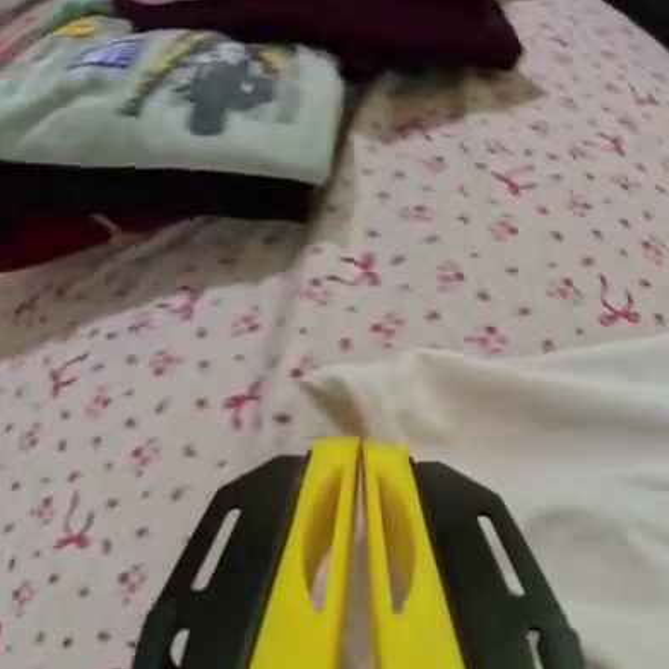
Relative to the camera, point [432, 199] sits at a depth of 11.3 inches.
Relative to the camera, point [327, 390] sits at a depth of 8.3 inches.
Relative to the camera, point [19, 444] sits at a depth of 10.1 inches.
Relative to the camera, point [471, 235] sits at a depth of 10.5 inches.
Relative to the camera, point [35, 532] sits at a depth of 8.7 inches.
